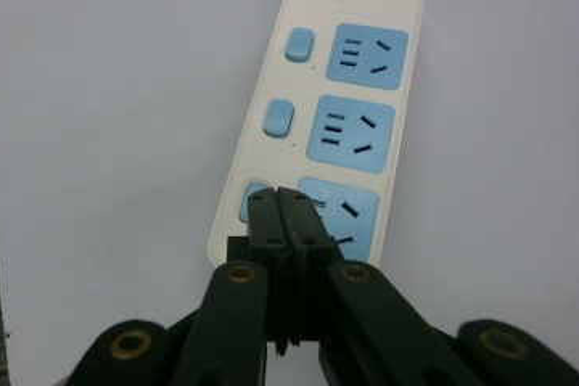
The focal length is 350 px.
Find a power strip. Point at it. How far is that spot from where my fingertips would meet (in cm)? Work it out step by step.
Where the fingertips would meet: at (277, 216), depth ~ 11.4 cm
Power strip: at (324, 121), depth ~ 15.9 cm
Ahead = object depth - fingertip depth = 15.9 - 11.4 = 4.5 cm
Right of the fingertips ~ 2.5 cm
Down from the fingertips ~ -4.0 cm
Distance = sqrt(ahead**2 + right**2 + down**2) = sqrt(4.5**2 + 2.5**2 + (-4.0)**2) = 6.5 cm
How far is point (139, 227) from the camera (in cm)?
18.6
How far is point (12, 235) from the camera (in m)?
0.194
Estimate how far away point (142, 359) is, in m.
0.053
